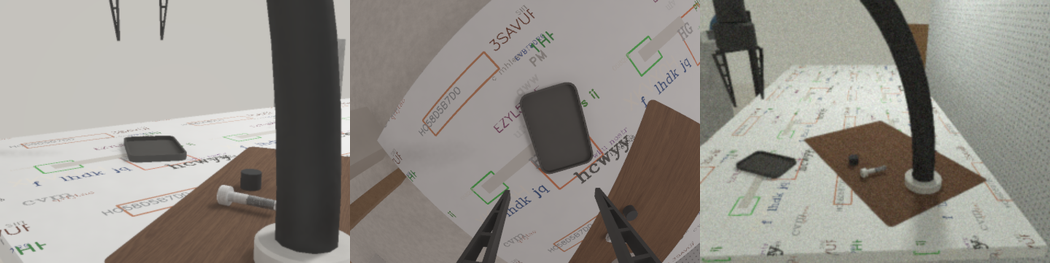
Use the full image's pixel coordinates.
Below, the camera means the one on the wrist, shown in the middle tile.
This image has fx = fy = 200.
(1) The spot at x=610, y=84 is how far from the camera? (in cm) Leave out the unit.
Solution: 30.1
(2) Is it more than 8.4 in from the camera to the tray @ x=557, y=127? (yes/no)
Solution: Yes
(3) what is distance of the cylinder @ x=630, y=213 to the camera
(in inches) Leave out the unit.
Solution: 13.2
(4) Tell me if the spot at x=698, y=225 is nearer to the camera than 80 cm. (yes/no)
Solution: Yes
